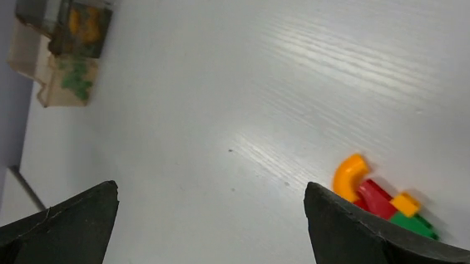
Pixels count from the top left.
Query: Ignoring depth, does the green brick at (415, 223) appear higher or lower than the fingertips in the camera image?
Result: lower
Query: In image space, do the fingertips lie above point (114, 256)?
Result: yes
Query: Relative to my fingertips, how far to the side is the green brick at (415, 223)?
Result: 14.2 centimetres to the right
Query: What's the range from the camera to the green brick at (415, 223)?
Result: 22.9 centimetres
